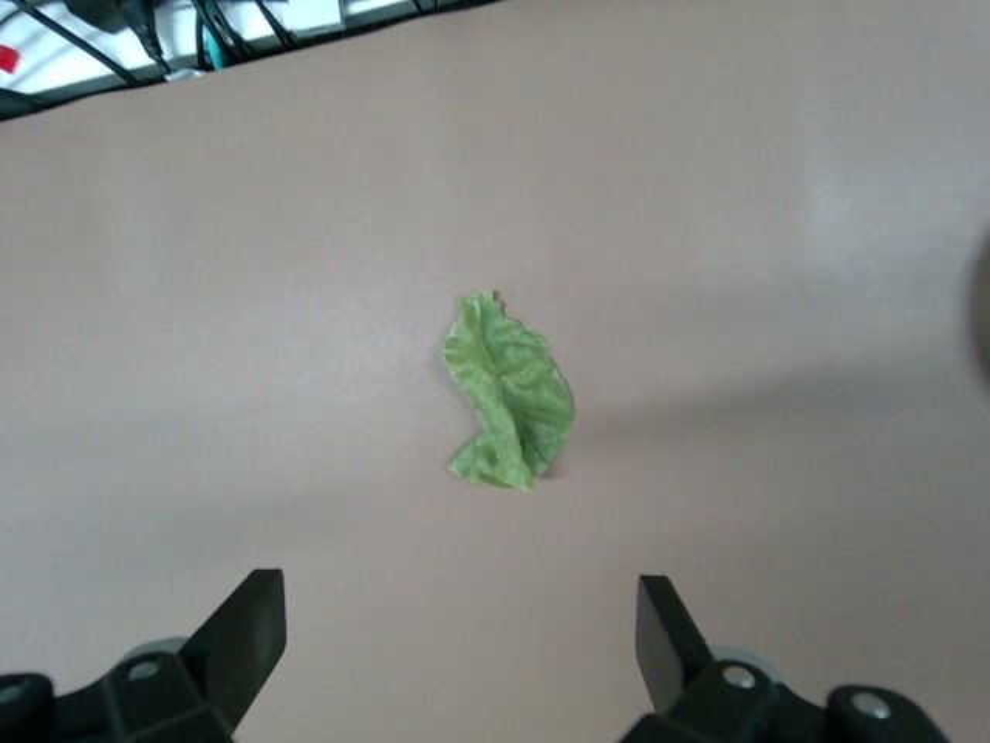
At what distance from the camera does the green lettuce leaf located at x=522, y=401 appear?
17.2 inches
